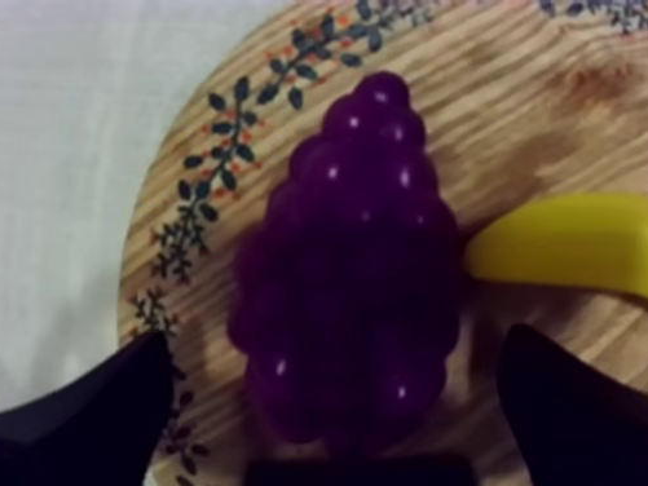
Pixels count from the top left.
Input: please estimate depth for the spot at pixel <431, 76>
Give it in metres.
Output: 0.17 m
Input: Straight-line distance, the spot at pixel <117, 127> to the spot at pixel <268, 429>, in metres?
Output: 0.14 m
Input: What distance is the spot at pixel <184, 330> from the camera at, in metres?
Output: 0.19 m
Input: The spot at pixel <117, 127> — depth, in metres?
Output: 0.20 m
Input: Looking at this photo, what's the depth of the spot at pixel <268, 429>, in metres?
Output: 0.19 m
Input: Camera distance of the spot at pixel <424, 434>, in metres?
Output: 0.18 m
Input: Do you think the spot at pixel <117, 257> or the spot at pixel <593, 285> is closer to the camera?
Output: The spot at pixel <593, 285>
